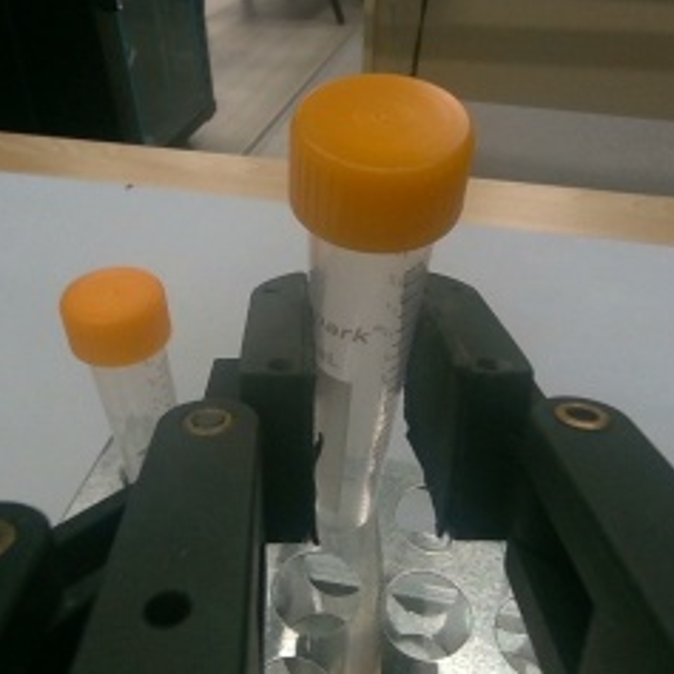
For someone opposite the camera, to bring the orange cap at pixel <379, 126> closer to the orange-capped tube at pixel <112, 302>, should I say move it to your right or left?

right

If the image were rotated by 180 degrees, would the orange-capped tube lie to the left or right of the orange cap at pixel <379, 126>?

right

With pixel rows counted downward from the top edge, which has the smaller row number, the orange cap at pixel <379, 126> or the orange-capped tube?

the orange cap

